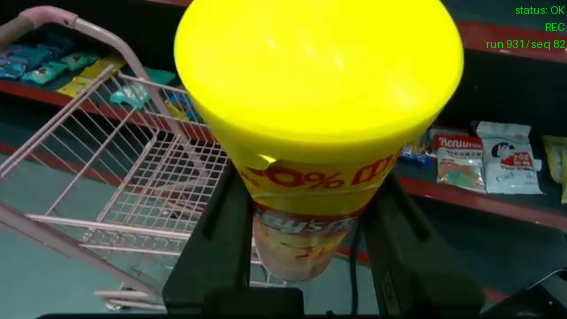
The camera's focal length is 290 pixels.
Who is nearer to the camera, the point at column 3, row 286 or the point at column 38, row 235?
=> point at column 38, row 235
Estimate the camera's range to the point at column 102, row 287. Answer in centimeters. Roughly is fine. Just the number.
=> 105
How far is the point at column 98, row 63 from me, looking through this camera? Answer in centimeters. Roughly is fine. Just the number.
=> 107
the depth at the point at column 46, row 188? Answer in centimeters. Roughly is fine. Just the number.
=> 136
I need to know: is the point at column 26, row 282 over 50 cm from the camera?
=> yes
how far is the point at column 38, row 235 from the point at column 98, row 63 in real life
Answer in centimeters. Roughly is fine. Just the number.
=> 86
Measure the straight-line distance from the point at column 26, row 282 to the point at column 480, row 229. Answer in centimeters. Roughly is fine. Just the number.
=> 174
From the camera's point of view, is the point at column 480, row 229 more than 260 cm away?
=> no
